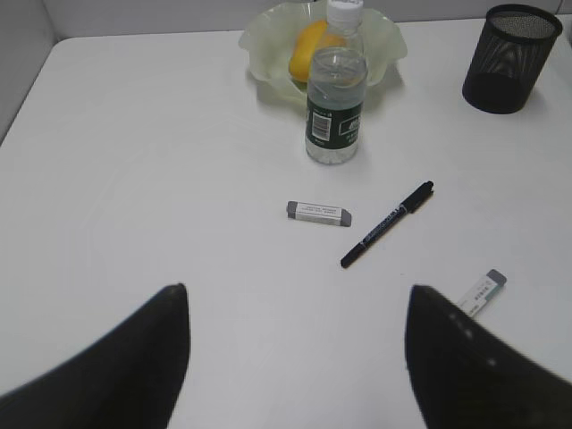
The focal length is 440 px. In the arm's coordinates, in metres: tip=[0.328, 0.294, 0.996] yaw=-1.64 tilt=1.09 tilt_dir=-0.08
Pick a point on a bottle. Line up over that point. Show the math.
Bottle: pixel (338, 69)
Going straight down, the gripper lands: below the picture
Offset right in the picture ≈ 0.045 m
Offset up in the picture ≈ 0.307 m
Picture right, in the arm's axes = (cos(yaw), sin(yaw)) = (cos(-1.64), sin(-1.64)) = (-0.069, -0.998)
Picture up, in the arm's axes = (-sin(yaw), cos(yaw)) = (0.998, -0.069)
Move = offset right * picture right + offset up * picture up = 0.045 * (-0.069, -0.998) + 0.307 * (0.998, -0.069) = (0.303, -0.066) m
Goal = tip + move = (0.328, 0.294) + (0.303, -0.066) = (0.631, 0.228) m
Length of the move = sqrt(0.303^2 + (-0.066)^2) = 0.310 m
Lined up already (within 0.02 m)? 0.310 >= 0.02, so no
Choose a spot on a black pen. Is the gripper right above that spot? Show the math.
Black pen: pixel (412, 203)
Going straight down, the gripper lands: below the picture
Offset right in the picture ≈ 0.126 m
Offset up in the picture ≈ 0.237 m
Picture right, in the arm's axes = (cos(yaw), sin(yaw)) = (cos(-1.64), sin(-1.64)) = (-0.069, -0.998)
Picture up, in the arm's axes = (-sin(yaw), cos(yaw)) = (0.998, -0.069)
Move = offset right * picture right + offset up * picture up = 0.126 * (-0.069, -0.998) + 0.237 * (0.998, -0.069) = (0.228, -0.142) m
Goal = tip + move = (0.328, 0.294) + (0.228, -0.142) = (0.556, 0.152) m
Length of the move = sqrt(0.228^2 + (-0.142)^2) = 0.269 m
Lined up (within 0.02 m)? 0.269 >= 0.02, so no
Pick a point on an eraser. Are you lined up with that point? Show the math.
Eraser: pixel (328, 214)
Going straight down, the gripper lands: below the picture
Offset right in the picture ≈ 0.041 m
Offset up in the picture ≈ 0.221 m
Picture right, in the arm's axes = (cos(yaw), sin(yaw)) = (cos(-1.64), sin(-1.64)) = (-0.069, -0.998)
Picture up, in the arm's axes = (-sin(yaw), cos(yaw)) = (0.998, -0.069)
Move = offset right * picture right + offset up * picture up = 0.041 * (-0.069, -0.998) + 0.221 * (0.998, -0.069) = (0.218, -0.056) m
Goal = tip + move = (0.328, 0.294) + (0.218, -0.056) = (0.546, 0.238) m
Length of the move = sqrt(0.218^2 + (-0.056)^2) = 0.225 m
Lined up (within 0.02 m)? 0.225 >= 0.02, so no
